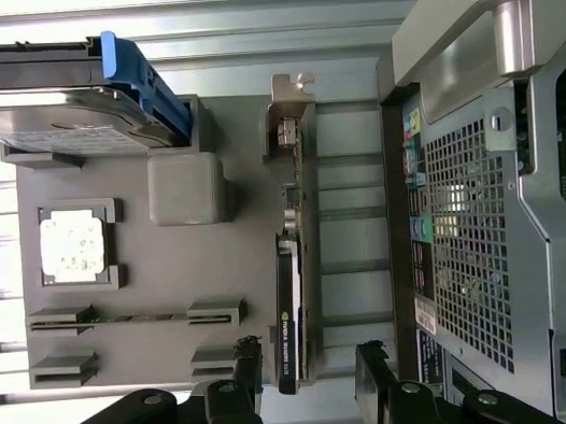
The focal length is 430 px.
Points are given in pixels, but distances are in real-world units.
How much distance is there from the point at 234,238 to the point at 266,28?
15.7 centimetres

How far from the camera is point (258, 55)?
317 mm

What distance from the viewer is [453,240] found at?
22.9 centimetres

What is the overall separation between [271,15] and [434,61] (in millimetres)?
132

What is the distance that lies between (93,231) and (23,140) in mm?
82

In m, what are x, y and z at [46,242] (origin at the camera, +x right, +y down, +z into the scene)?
(-0.164, 0.021, 0.293)

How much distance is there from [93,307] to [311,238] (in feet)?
0.551

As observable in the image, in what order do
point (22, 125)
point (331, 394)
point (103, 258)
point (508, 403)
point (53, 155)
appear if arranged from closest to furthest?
point (508, 403)
point (22, 125)
point (53, 155)
point (103, 258)
point (331, 394)

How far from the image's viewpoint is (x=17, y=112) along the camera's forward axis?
6.77 inches

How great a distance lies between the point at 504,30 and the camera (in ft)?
0.519

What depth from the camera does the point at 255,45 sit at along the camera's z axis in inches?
12.50

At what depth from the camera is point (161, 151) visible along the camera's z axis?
273 mm

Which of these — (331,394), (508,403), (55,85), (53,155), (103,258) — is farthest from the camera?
(331,394)

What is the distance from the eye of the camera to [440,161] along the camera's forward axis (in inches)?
9.43

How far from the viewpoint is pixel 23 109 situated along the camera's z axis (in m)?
0.168

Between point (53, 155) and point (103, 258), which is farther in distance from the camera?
point (103, 258)

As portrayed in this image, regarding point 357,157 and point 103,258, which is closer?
point 103,258

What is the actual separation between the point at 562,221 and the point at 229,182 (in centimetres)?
21.3

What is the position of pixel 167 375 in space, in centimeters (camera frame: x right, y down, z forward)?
(-8.6, 12.1, 30.9)

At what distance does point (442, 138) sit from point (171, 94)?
0.149 metres

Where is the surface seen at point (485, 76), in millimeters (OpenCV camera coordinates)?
(85, -57, 179)

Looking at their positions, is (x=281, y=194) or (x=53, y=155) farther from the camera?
(x=281, y=194)

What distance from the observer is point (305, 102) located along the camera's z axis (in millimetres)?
194
